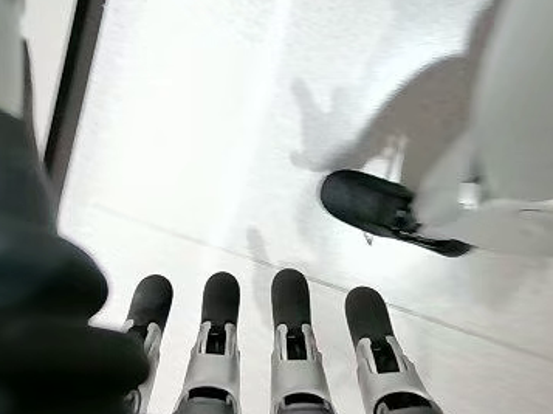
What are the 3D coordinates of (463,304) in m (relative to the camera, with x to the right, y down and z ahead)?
(0.236, 0.124, 0.653)

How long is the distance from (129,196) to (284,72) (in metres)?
0.28

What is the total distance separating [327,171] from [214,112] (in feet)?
0.58

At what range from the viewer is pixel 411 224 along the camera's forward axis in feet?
1.93

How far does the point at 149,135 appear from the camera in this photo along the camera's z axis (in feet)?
2.21

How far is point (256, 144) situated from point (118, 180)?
0.680ft

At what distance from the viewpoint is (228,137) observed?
2.185 feet

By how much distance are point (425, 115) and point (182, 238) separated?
1.197ft

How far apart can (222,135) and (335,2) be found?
22.6 centimetres

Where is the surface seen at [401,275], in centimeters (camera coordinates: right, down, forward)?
(16.3, 8.9, 66.0)

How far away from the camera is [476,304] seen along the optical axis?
0.65 m

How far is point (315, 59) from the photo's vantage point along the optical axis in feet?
2.11

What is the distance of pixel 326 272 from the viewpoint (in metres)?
0.67

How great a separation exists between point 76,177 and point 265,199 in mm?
280

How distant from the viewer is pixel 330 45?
640 millimetres

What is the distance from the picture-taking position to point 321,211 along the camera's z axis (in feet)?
2.18

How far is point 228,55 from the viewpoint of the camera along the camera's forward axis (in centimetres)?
65.4

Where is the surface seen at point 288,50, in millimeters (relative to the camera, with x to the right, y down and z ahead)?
(15, -209, 646)
